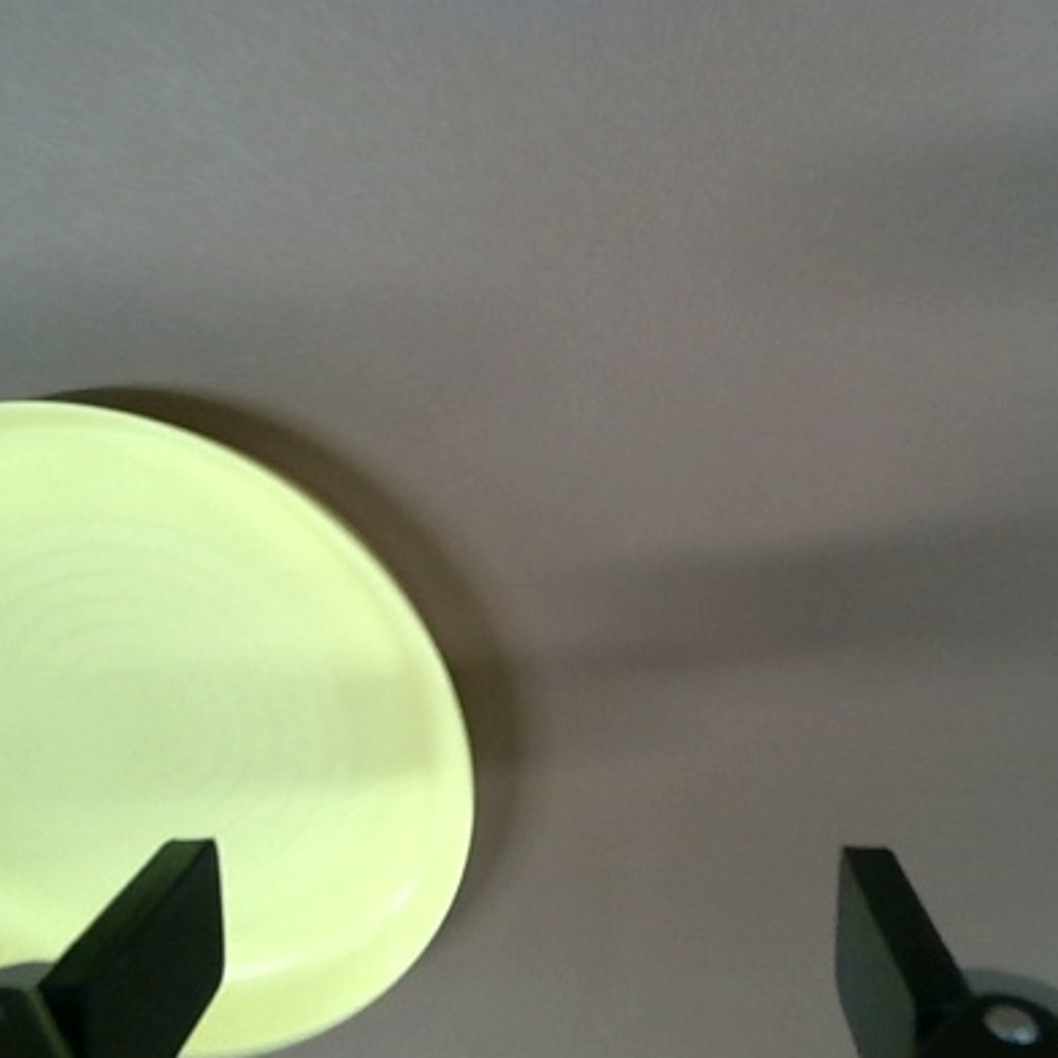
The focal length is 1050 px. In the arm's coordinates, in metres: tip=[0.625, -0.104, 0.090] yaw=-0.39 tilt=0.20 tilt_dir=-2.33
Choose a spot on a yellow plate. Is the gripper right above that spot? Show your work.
Yellow plate: pixel (101, 707)
Going straight down, the gripper lands at: (588, 621)
Offset right in the picture ≈ -0.124 m
Offset up in the picture ≈ -0.024 m
Picture right, in the arm's axes = (cos(yaw), sin(yaw)) = (cos(-0.39), sin(-0.39)) = (0.925, -0.380)
Picture up, in the arm's axes = (-sin(yaw), cos(yaw)) = (0.380, 0.925)
Move = offset right × picture right + offset up × picture up = -0.124 × (0.925, -0.380) + (-0.024) × (0.380, 0.925) = (-0.124, 0.025) m
Goal = tip + move = (0.625, -0.104) + (-0.124, 0.025) = (0.501, -0.079) m
Distance to move = √((-0.124)² + 0.025²) = 0.126 m
Lined up (within 0.02 m)? 0.126 ≥ 0.02, so no
